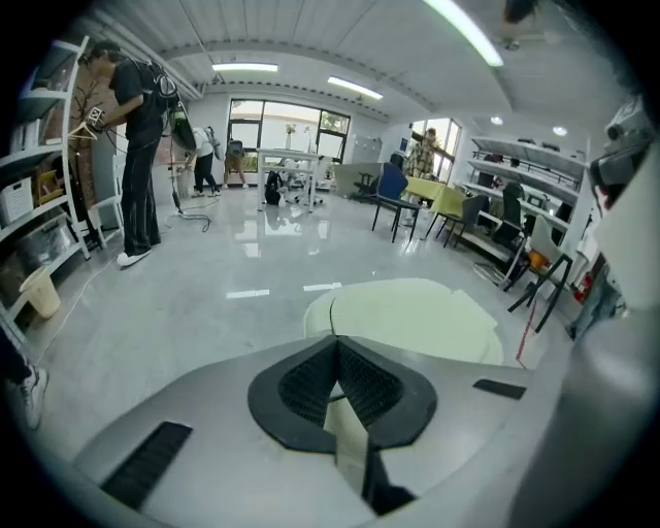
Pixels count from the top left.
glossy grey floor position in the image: (205, 298)
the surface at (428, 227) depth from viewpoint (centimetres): 204.8
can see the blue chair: yep
